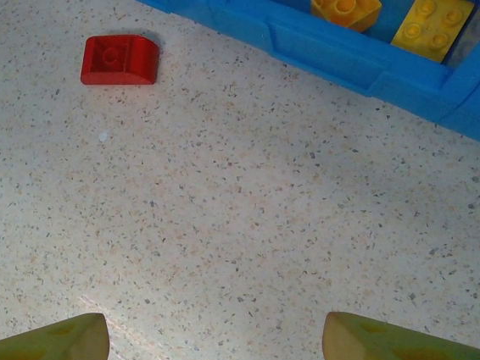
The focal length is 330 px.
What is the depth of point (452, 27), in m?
0.199
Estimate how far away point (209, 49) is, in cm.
25.8
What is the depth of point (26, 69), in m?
0.300
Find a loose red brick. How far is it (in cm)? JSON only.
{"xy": [119, 59], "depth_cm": 25.3}
